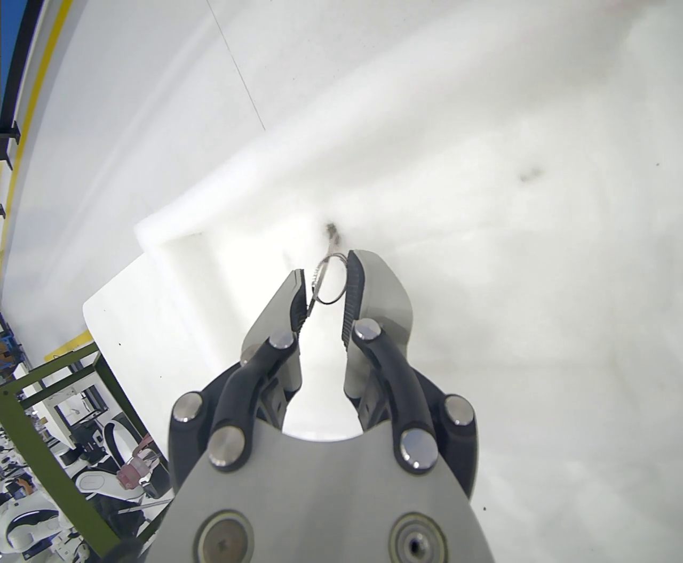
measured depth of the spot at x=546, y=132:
8.9 cm
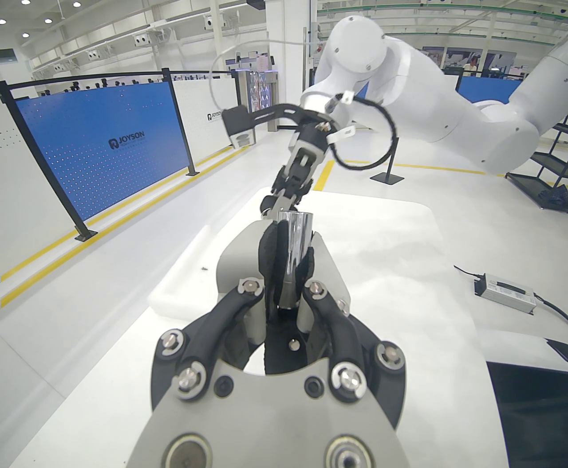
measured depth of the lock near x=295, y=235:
10.6 cm
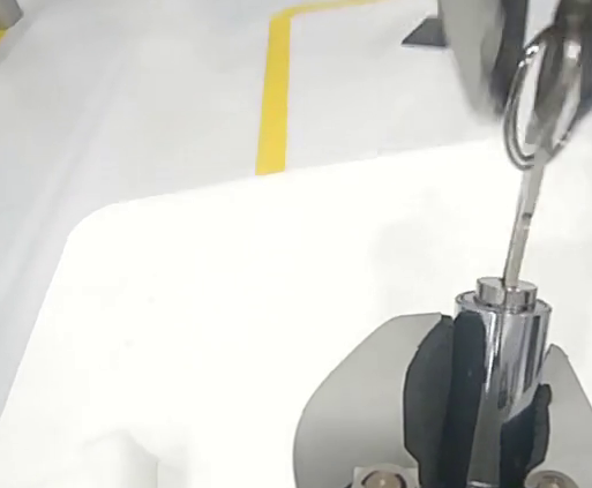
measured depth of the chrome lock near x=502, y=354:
10.0 cm
